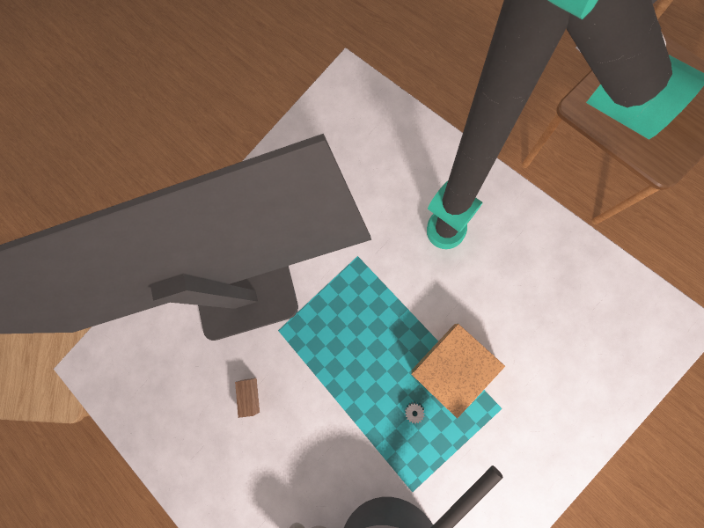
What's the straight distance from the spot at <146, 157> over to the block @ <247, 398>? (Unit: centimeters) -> 174.6 centimetres
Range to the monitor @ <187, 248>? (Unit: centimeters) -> 47.6 centimetres
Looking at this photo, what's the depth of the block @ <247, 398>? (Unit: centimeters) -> 77.7 centimetres
